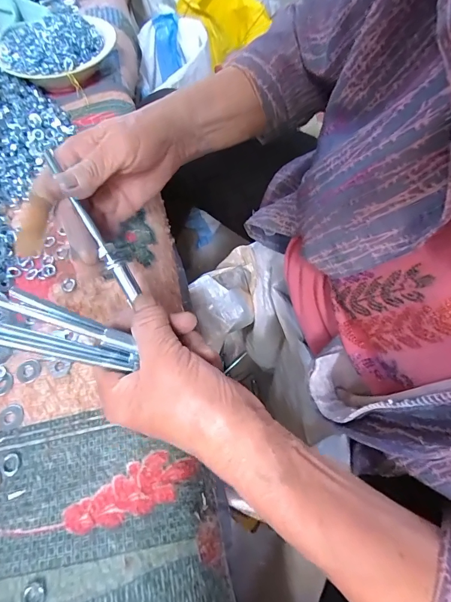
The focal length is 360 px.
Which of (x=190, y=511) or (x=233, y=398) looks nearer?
(x=233, y=398)

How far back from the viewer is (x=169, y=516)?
0.232 metres

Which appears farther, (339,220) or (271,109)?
(271,109)

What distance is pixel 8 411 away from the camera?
0.250 metres

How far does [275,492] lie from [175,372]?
77 millimetres

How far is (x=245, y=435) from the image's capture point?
199 mm

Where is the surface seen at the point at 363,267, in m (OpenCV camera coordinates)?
(0.093, -0.026, 0.271)

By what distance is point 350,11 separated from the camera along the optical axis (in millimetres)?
251

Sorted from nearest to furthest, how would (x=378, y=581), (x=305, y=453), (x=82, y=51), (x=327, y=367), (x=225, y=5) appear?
(x=378, y=581) → (x=305, y=453) → (x=327, y=367) → (x=82, y=51) → (x=225, y=5)

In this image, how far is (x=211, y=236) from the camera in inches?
39.06

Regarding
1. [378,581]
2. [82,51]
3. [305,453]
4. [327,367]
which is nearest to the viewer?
[378,581]

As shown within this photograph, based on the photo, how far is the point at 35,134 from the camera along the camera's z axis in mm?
382

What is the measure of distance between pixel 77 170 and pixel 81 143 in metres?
0.028

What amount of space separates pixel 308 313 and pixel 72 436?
23.0 cm

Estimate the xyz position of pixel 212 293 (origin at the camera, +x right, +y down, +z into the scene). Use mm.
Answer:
(-20, -11, 431)

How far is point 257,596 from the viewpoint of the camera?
58.9 cm

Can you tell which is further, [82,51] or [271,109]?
[82,51]

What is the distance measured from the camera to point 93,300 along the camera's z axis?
300 mm

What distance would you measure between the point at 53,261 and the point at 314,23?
1.020 ft

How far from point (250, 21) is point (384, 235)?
119.2 centimetres

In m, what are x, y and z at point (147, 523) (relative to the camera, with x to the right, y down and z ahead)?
(-0.051, 0.134, 0.223)

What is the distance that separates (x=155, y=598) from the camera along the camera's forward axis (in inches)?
8.10

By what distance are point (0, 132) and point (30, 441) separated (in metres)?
0.336
